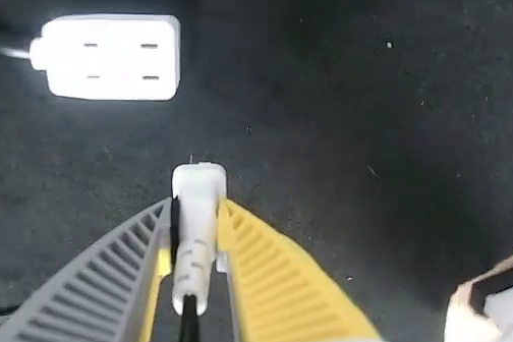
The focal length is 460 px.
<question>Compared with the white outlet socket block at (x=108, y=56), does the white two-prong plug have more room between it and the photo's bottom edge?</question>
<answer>no</answer>
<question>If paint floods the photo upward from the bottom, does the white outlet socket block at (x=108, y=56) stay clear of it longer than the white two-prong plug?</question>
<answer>yes</answer>
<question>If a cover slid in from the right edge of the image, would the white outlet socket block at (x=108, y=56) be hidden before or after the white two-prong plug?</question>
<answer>after</answer>
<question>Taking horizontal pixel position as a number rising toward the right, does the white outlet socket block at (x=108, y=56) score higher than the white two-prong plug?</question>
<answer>no</answer>
